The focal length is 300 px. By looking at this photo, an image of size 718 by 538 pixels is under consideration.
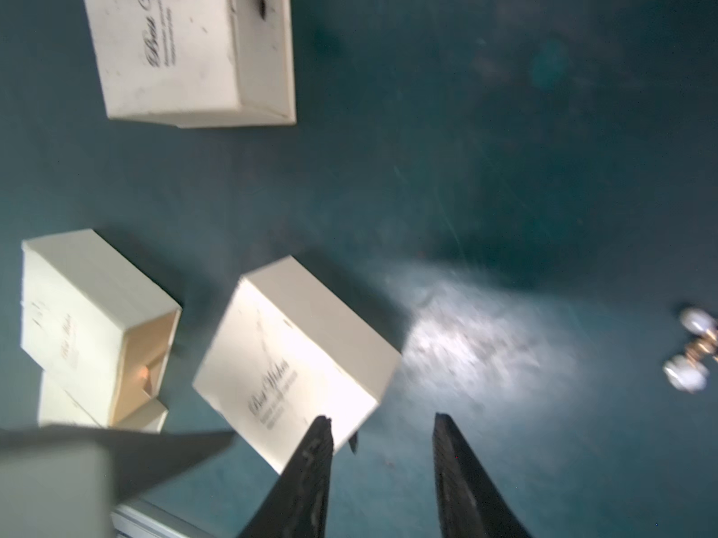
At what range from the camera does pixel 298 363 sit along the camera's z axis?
13.5 cm

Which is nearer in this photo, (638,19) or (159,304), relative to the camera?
(638,19)

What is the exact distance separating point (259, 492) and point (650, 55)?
31.3 cm

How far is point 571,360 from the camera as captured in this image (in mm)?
129

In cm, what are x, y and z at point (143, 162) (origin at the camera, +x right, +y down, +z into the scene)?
(-13.3, -6.2, 19.1)

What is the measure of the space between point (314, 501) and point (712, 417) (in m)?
0.155

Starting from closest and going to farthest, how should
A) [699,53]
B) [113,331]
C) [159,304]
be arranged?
[699,53]
[113,331]
[159,304]

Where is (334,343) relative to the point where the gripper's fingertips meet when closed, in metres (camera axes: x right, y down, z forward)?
(-0.015, -0.019, 0.041)

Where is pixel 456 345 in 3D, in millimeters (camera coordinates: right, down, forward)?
(48, 35, 146)

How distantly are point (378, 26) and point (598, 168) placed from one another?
4.05 inches

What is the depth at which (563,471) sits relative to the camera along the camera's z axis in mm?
141

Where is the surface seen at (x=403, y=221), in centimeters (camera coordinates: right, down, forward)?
(2.1, -2.1, 14.1)

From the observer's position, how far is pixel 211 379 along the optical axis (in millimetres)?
158

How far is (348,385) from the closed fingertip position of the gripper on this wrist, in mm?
33

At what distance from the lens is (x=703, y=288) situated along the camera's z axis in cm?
10.6

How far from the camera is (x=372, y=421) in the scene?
0.175 m

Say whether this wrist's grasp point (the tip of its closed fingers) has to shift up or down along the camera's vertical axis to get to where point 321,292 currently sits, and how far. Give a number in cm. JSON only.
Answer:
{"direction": "up", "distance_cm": 3.8}

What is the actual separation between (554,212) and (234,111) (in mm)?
134

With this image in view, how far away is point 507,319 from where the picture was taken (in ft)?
0.441

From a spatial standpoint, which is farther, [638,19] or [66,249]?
[66,249]

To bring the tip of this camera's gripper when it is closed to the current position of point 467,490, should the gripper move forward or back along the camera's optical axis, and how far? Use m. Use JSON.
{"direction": "back", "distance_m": 0.034}

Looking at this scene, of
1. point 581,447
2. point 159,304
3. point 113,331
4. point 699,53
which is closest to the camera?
point 699,53

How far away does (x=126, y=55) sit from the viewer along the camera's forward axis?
12.7 centimetres

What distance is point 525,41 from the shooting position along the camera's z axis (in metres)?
0.109

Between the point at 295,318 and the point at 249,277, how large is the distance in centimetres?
2.8

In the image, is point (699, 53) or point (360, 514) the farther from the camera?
point (360, 514)

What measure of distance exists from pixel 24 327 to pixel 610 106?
1.165 ft
